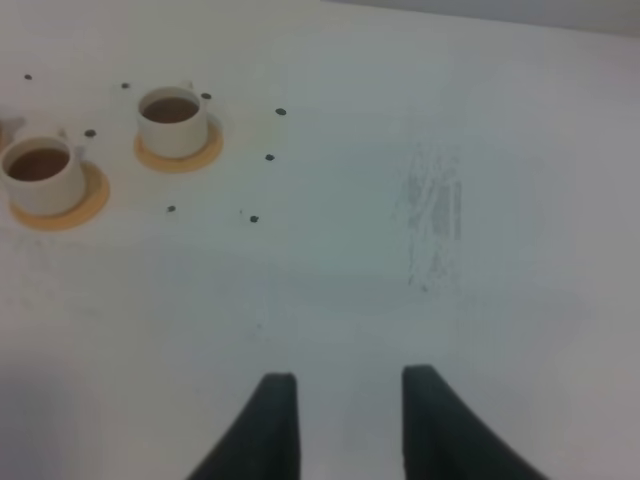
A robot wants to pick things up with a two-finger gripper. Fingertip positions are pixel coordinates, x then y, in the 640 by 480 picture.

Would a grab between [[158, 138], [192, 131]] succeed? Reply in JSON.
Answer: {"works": false, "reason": "too_narrow"}

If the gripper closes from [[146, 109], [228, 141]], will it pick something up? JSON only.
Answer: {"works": true}

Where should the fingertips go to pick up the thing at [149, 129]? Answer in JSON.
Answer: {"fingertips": [[127, 141], [221, 128]]}

